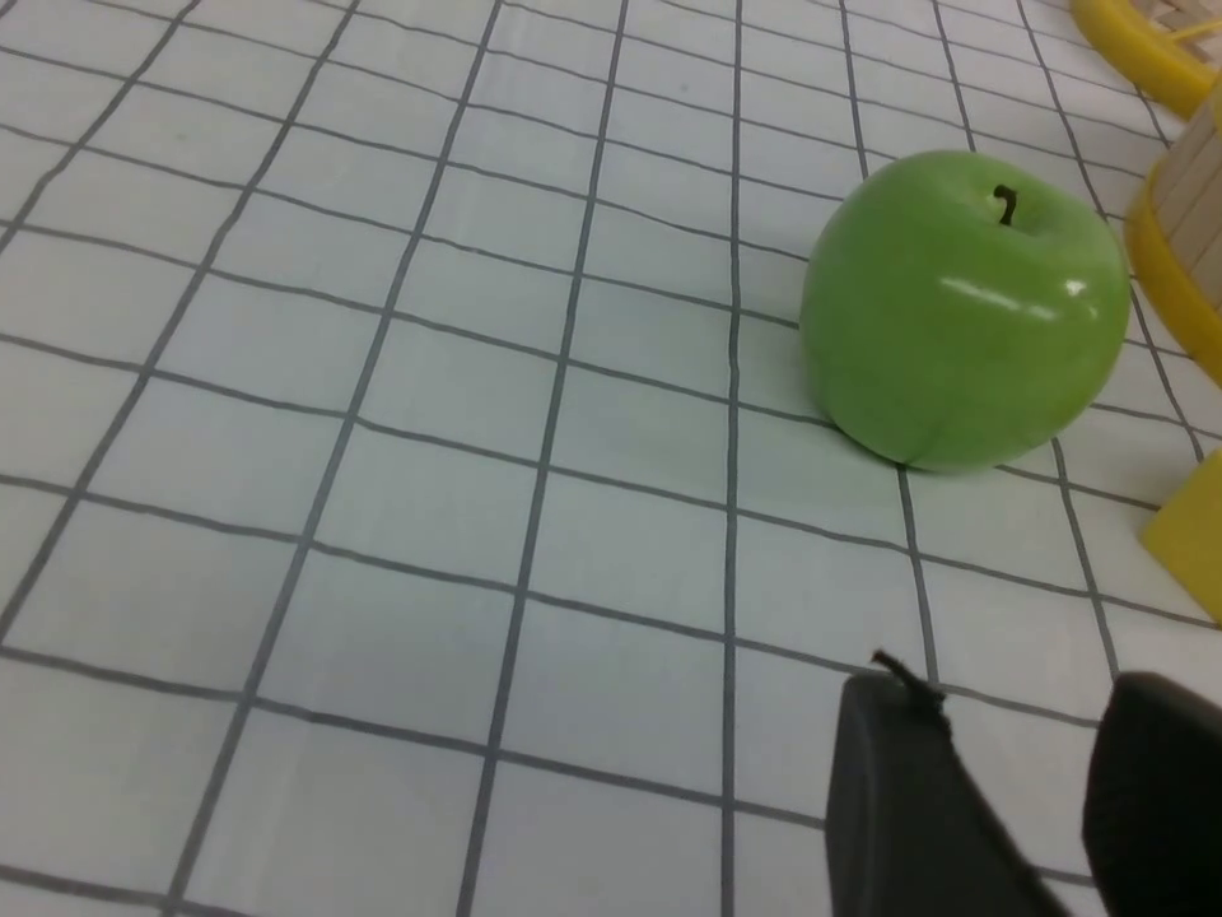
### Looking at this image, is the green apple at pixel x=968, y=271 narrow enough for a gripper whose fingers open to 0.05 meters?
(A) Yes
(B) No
(B)

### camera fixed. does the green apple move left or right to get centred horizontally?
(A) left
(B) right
(A)

